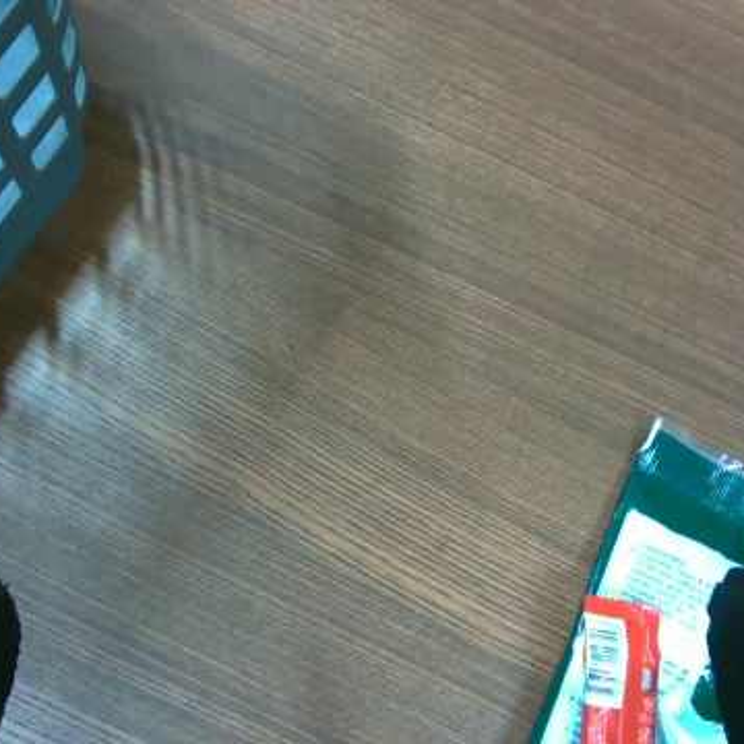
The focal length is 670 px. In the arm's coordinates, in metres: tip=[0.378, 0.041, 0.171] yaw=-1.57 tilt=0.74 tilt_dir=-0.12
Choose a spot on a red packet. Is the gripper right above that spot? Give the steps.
Red packet: at (621, 652)
Going straight down, the gripper lands at: (313, 581)
Error right in the picture ≈ 0.126 m
Error up in the picture ≈ -0.027 m
Picture right, in the arm's axes = (cos(yaw), sin(yaw)) = (cos(-1.57), sin(-1.57)) = (0.001, -1.000)
Picture up, in the arm's axes = (-sin(yaw), cos(yaw)) = (1.000, 0.001)
Move = error right × picture right + error up × picture up = 0.126 × (0.001, -1.000) + (-0.027) × (1.000, 0.001) = (-0.027, -0.126) m
Target = tip + move = (0.378, 0.041) + (-0.027, -0.126) = (0.351, -0.085) m
Length of the move = √((-0.027)² + (-0.126)²) = 0.129 m
Lined up (within 0.02 m)? 0.129 ≥ 0.02, so no
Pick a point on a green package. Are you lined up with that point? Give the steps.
Green package: at (711, 517)
Going straight down, the gripper lands at: (313, 581)
Error right in the picture ≈ 0.174 m
Error up in the picture ≈ 0.028 m
Picture right, in the arm's axes = (cos(yaw), sin(yaw)) = (cos(-1.57), sin(-1.57)) = (0.001, -1.000)
Picture up, in the arm's axes = (-sin(yaw), cos(yaw)) = (1.000, 0.001)
Move = error right × picture right + error up × picture up = 0.174 × (0.001, -1.000) + 0.028 × (1.000, 0.001) = (0.028, -0.174) m
Target = tip + move = (0.378, 0.041) + (0.028, -0.174) = (0.406, -0.133) m
Length of the move = √(0.028² + (-0.174)²) = 0.176 m
Lined up (within 0.02 m)? 0.176 ≥ 0.02, so no
